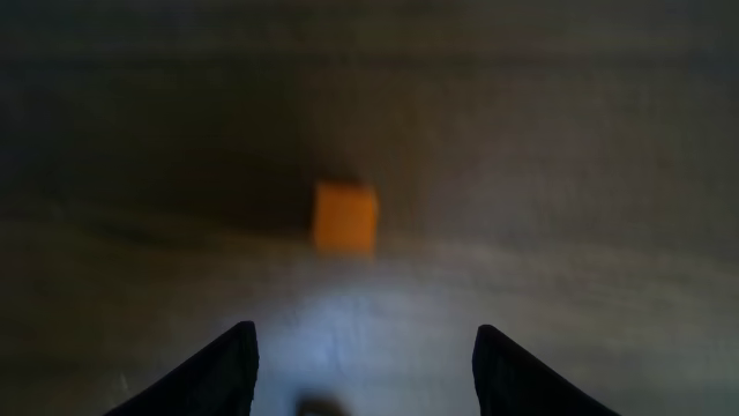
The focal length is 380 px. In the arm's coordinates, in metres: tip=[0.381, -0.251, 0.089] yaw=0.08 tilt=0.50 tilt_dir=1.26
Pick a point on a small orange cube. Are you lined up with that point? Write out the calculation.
Small orange cube: at (344, 220)
Spot straight below the gripper: (335, 277)
Offset right in the picture ≈ 0.001 m
Offset up in the picture ≈ 0.030 m
Picture right, in the arm's axes = (cos(yaw), sin(yaw)) = (cos(0.08), sin(0.08)) = (0.997, 0.080)
Picture up, in the arm's axes = (-sin(yaw), cos(yaw)) = (-0.080, 0.997)
Move = offset right × picture right + offset up × picture up = 0.001 × (0.997, 0.080) + 0.030 × (-0.080, 0.997) = (-0.001, 0.030) m
Target = tip + move = (0.381, -0.251) + (-0.001, 0.030) = (0.380, -0.221) m
Length of the move = √((-0.001)² + 0.030²) = 0.030 m
Lined up (within 0.02 m)? 0.030 ≥ 0.02, so no
